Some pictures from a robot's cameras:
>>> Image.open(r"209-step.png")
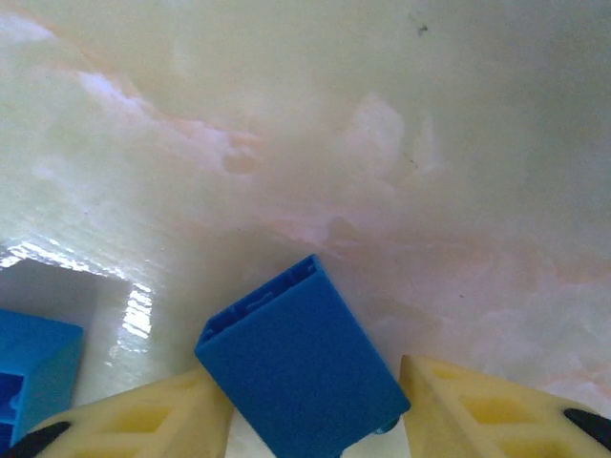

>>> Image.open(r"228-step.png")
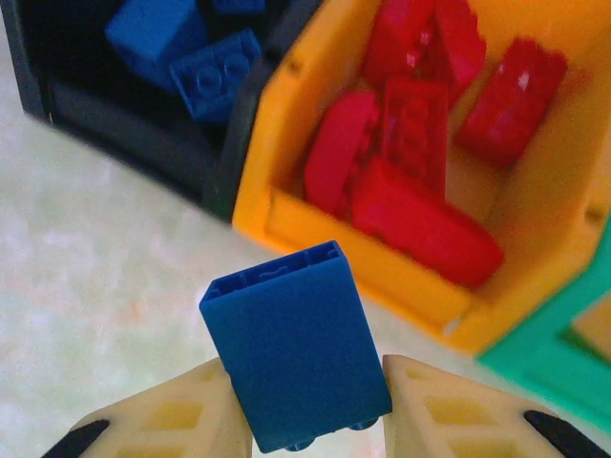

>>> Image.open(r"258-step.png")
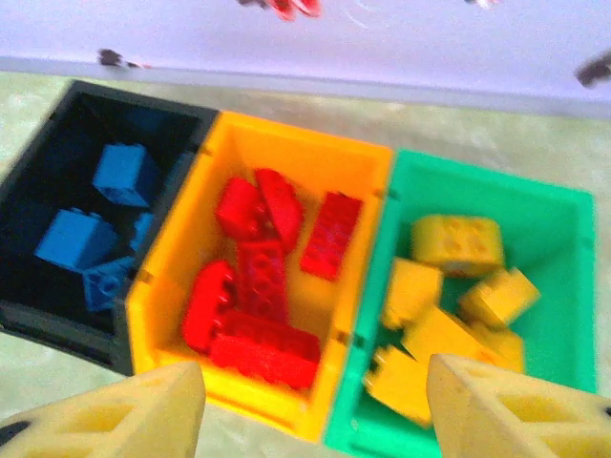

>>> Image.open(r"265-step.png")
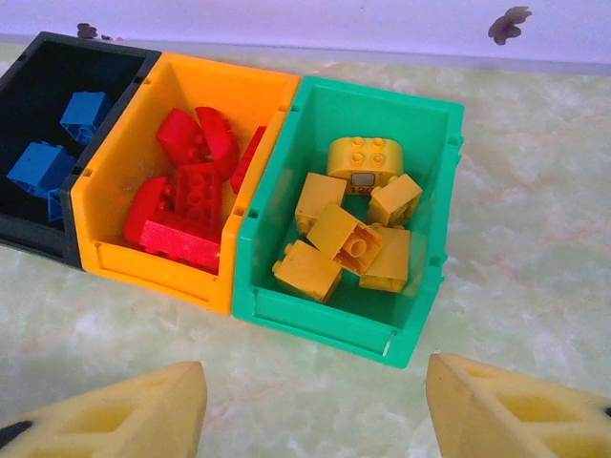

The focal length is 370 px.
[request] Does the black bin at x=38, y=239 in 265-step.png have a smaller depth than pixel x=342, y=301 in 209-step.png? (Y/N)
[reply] N
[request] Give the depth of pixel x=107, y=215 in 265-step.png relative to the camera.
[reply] 27.2cm
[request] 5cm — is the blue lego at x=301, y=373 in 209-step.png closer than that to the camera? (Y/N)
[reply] N
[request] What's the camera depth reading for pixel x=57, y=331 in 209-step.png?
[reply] 8.1cm
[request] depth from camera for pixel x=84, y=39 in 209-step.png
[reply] 7.8cm
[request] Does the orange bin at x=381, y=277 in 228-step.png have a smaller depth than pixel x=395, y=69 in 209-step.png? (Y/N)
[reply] N
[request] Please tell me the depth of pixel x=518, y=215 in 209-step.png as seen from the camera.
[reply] 9.2cm
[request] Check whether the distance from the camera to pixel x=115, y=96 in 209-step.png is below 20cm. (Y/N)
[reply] Y
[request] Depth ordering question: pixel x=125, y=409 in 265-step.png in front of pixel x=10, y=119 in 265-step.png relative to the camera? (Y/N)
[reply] Y
